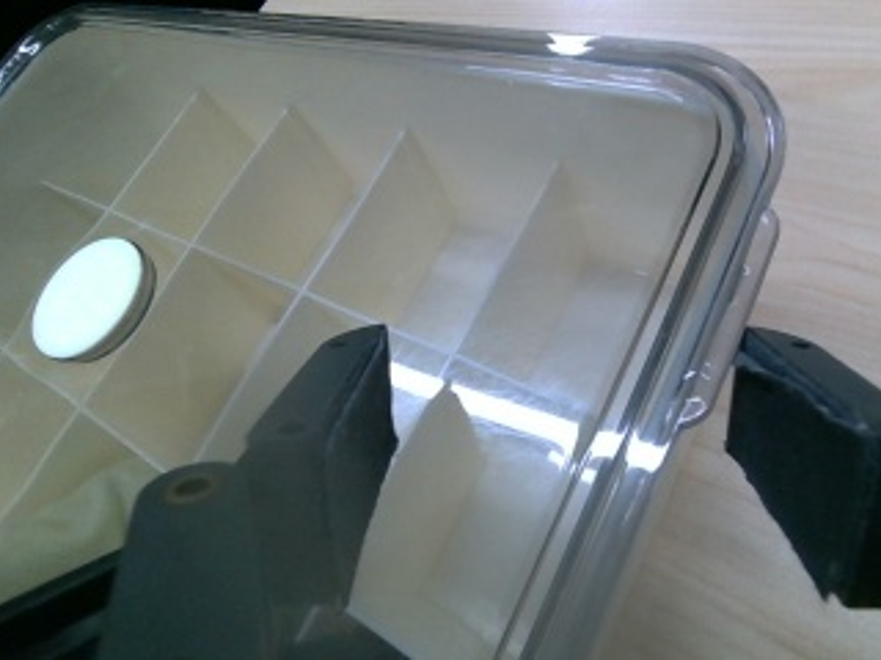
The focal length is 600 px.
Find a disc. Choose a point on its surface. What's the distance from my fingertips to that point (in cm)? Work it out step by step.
Where the fingertips would meet: at (555, 374), depth ≈ 11.2 cm
Disc: at (92, 295), depth ≈ 15.2 cm
Ahead = object depth − fingertip depth = 15.2 − 11.2 = 4.0 cm
Right of the fingertips ≈ -11.5 cm
Down from the fingertips ≈ -1.7 cm
Straight-line distance = √(ahead² + right² + down²) = √(4.0² + (-11.5)² + (-1.7)²) = 12.3 cm
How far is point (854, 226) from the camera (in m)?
0.183
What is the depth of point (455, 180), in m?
0.204
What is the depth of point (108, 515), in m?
0.170
